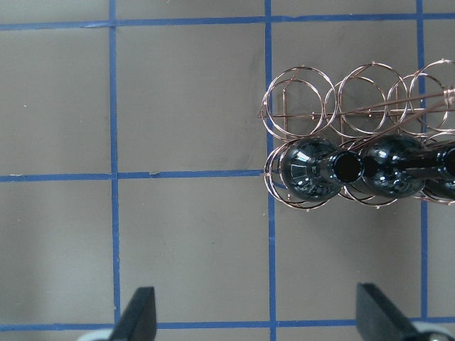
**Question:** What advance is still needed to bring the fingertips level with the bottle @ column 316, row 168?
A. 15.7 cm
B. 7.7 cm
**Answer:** A

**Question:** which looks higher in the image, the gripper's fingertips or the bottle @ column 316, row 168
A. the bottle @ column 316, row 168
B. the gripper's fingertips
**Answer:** A

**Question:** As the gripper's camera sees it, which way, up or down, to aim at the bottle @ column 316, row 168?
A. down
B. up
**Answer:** B

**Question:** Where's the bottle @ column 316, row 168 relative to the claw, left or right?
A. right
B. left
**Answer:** A

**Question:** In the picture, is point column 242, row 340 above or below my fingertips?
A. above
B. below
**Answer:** B

